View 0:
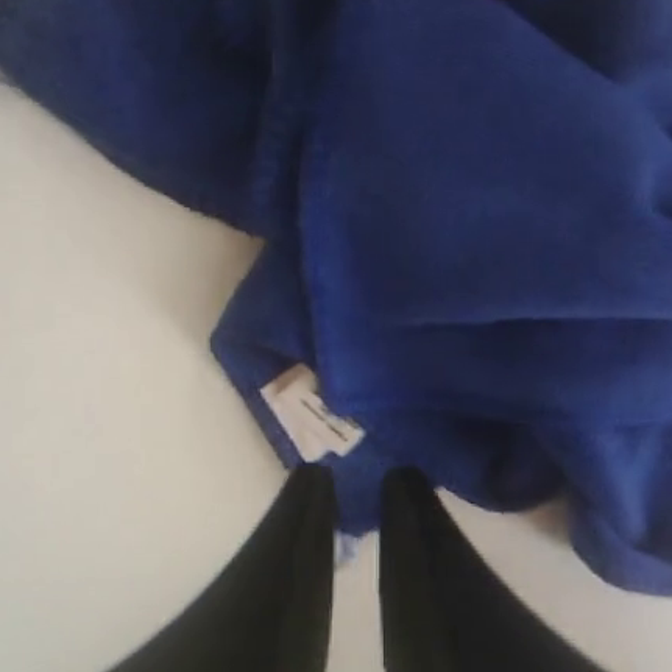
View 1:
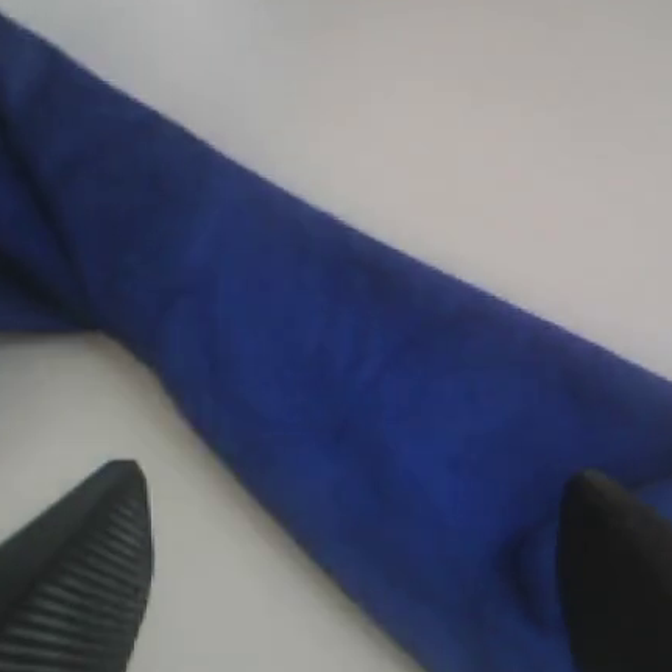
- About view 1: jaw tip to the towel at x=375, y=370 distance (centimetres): 20.9
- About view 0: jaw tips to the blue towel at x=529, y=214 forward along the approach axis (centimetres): 5.7
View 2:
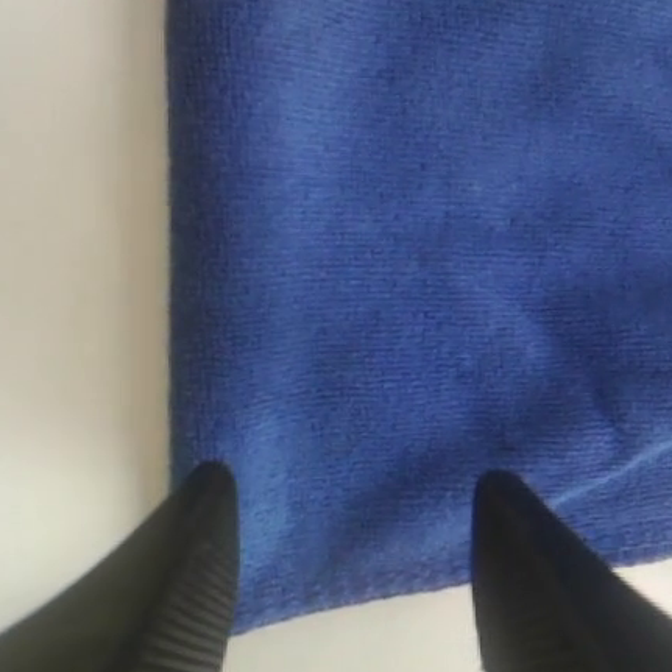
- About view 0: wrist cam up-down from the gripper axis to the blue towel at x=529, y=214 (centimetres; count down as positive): -3.6
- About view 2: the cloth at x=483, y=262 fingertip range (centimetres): 5.7
